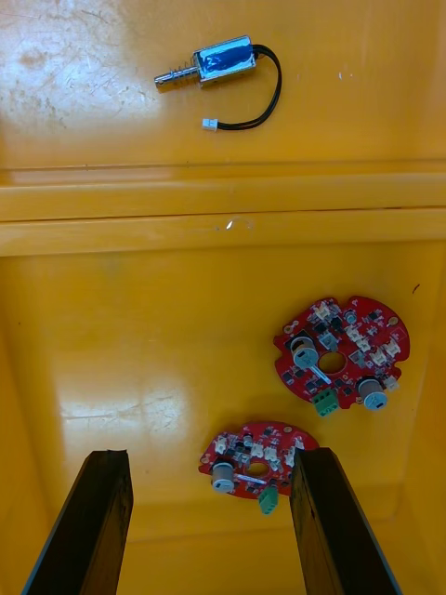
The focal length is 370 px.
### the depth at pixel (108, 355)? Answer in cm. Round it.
25 centimetres

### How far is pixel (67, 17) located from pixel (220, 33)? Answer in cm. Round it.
8 centimetres

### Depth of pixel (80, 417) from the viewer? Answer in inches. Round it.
11 inches

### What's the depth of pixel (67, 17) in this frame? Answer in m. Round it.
0.19 metres

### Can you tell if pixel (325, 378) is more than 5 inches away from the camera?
yes

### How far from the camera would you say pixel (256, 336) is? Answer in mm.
254 millimetres

